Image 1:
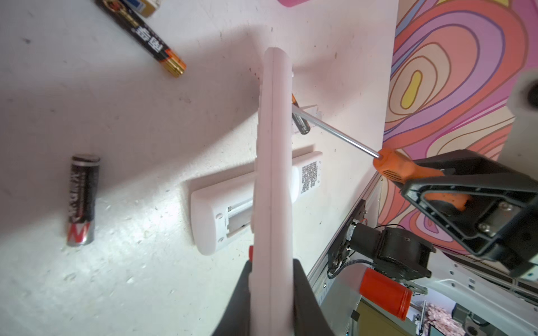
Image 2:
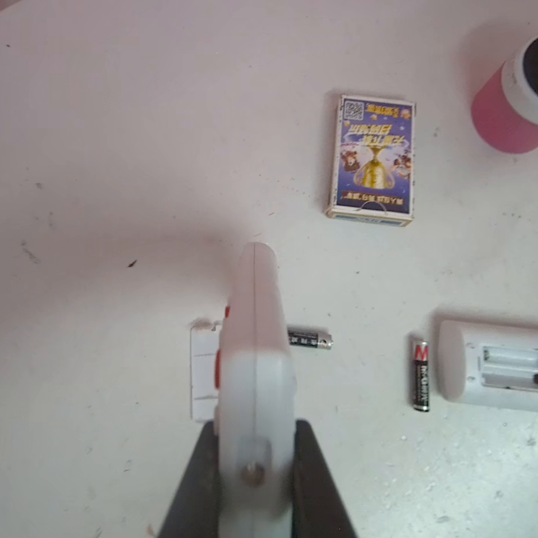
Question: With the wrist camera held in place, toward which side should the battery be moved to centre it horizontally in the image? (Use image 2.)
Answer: left

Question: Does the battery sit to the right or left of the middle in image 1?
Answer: left

